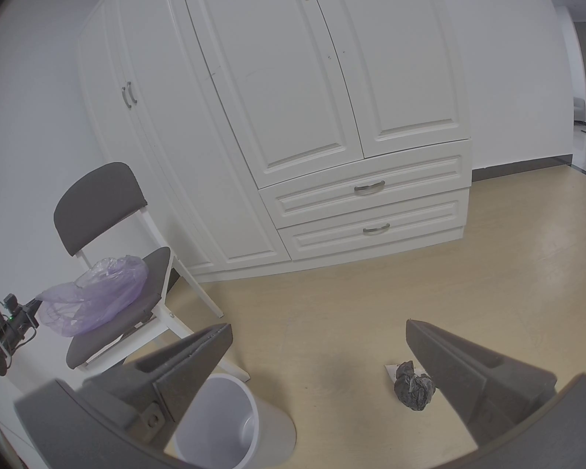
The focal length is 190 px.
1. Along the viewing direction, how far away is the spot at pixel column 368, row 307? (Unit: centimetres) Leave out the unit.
62.7
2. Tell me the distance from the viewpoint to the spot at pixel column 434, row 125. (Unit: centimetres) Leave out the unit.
45.7
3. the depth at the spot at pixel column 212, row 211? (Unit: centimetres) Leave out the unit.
81.6
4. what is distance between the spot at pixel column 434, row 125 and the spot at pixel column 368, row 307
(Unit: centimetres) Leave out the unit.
66.2
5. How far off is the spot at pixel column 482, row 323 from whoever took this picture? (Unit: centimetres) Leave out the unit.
37.9
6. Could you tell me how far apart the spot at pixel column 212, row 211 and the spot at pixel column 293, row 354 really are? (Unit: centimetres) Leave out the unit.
65.3
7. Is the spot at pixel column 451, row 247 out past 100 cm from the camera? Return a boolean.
false
